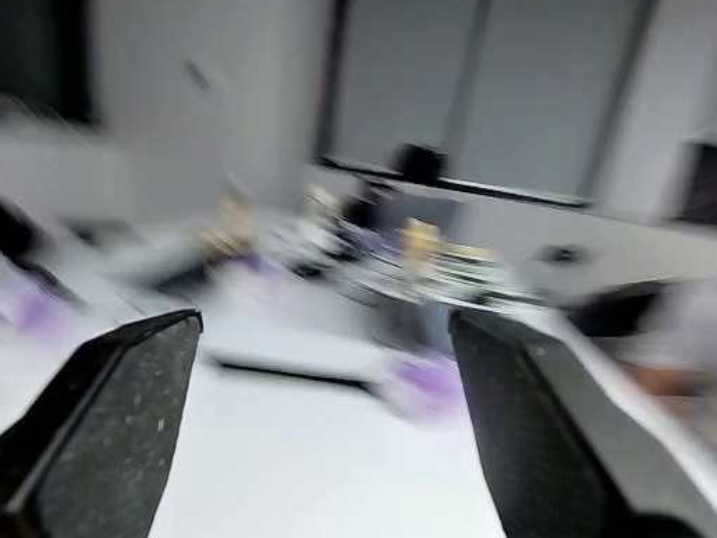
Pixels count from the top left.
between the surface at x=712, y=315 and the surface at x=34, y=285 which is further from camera surface at x=712, y=315
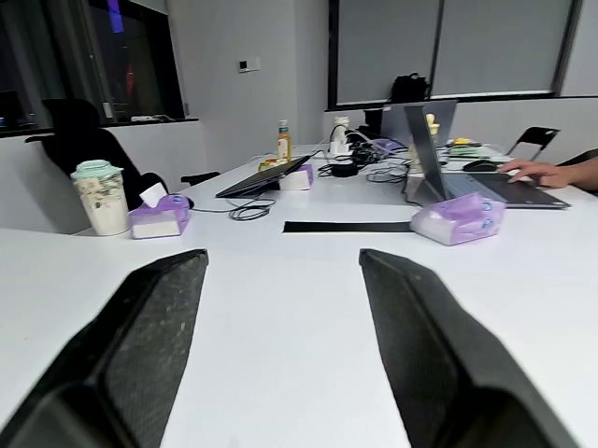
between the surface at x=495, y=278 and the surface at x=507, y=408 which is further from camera surface at x=495, y=278
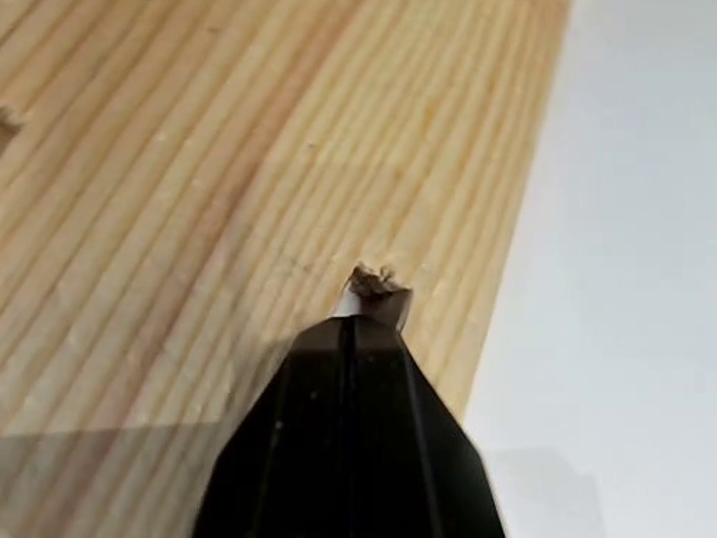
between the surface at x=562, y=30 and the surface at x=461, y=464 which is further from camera surface at x=562, y=30
